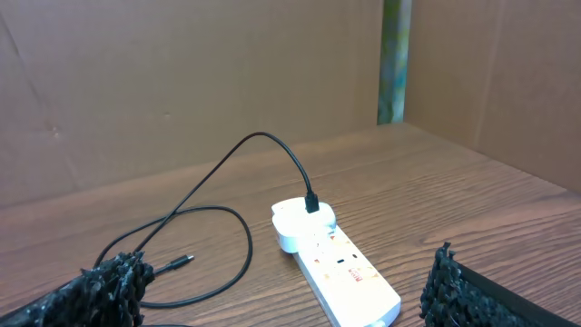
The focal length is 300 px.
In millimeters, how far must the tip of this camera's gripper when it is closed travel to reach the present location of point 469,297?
51

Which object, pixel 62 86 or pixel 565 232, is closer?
pixel 565 232

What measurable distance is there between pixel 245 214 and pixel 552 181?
1.532ft

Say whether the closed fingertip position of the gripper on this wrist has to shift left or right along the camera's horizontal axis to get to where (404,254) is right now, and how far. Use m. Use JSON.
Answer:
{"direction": "right", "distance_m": 0.134}

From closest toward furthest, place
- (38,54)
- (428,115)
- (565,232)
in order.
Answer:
(565,232) < (38,54) < (428,115)

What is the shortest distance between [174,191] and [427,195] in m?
0.420

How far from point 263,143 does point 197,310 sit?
402 millimetres

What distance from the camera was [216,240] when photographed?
1.291ft

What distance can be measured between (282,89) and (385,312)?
0.471 m

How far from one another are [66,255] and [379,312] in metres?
0.403

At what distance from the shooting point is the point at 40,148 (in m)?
0.521

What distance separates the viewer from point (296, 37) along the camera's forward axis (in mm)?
585

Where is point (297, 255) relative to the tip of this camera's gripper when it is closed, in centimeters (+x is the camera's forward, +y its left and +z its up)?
(23.5, -1.1, -7.0)

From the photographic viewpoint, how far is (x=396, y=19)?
645 millimetres

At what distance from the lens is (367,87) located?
0.675 m

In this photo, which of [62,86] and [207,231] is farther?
[62,86]

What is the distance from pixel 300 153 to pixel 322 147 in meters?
0.053

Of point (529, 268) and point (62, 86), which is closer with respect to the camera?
point (529, 268)

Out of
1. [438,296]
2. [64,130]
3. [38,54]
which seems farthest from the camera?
[64,130]

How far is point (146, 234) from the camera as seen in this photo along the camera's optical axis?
41.7 centimetres

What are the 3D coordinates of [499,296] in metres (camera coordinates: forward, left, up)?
(0.066, -0.048, -0.030)

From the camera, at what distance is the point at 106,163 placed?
56.4 cm

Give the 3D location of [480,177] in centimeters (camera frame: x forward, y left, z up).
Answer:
(47.1, -31.1, -2.5)

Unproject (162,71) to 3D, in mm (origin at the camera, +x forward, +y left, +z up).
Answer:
(536, 230, 166)

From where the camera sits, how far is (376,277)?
0.932ft

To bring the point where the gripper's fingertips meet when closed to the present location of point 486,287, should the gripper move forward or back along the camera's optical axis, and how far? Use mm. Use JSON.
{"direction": "back", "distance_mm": 25}

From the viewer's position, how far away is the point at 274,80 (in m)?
0.604
